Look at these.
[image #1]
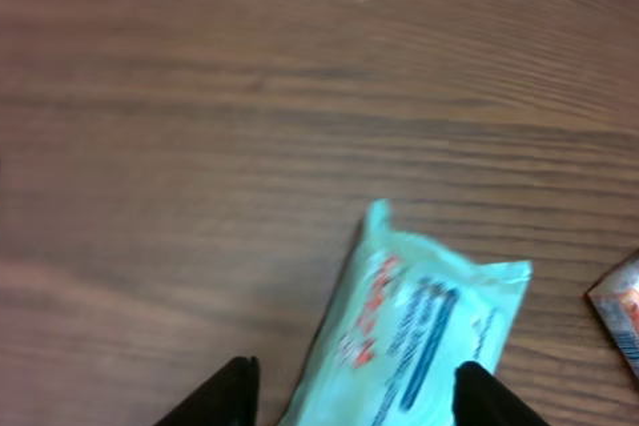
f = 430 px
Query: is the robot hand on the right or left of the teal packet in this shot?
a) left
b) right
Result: a
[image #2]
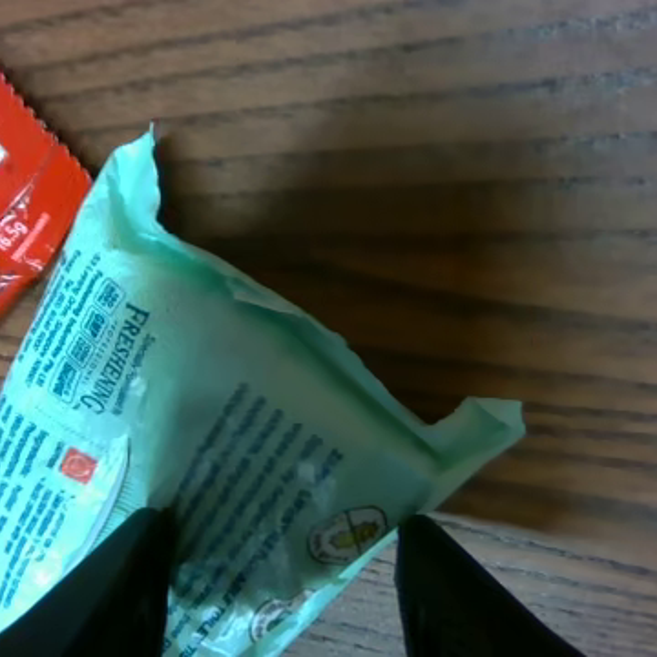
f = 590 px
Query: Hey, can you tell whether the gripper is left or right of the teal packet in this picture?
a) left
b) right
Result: b
